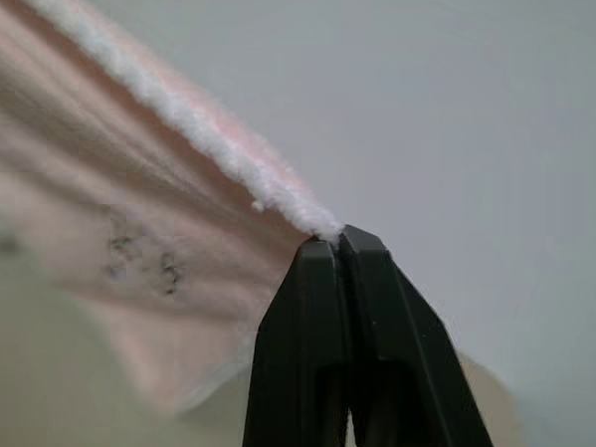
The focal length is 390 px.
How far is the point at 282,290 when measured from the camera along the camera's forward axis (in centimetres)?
7.1

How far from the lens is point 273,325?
0.217 feet

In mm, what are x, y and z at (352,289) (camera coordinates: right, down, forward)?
(10, 13, 75)

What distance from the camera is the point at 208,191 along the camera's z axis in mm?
109

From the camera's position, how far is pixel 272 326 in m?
0.066

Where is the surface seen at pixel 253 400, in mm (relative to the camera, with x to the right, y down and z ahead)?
(-7, 27, 59)

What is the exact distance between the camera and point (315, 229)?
9.0 cm

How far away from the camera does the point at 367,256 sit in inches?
3.01

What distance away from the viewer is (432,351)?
63 millimetres

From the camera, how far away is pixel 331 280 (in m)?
0.072

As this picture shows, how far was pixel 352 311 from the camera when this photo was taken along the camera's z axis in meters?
0.072

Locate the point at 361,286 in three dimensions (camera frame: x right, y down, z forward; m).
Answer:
(0.011, 0.011, 0.071)
